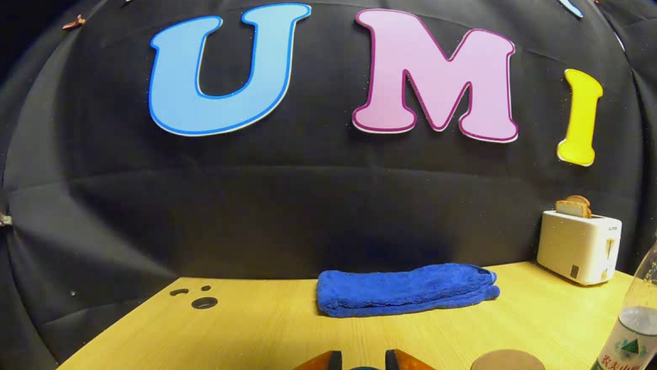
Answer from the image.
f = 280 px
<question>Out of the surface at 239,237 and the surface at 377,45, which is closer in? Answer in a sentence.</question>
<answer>The surface at 377,45 is the nearer one.</answer>
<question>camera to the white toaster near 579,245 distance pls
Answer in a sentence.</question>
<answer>That's 14.0 inches.</answer>
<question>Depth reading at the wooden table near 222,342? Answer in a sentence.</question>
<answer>That's 12.1 inches.</answer>
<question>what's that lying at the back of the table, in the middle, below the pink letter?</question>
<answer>it's a folded blue towel.</answer>
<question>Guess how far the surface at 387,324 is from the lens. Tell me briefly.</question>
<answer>14.0 inches.</answer>
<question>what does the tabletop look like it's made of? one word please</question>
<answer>wood</answer>
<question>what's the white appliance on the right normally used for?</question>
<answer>toasting bread</answer>
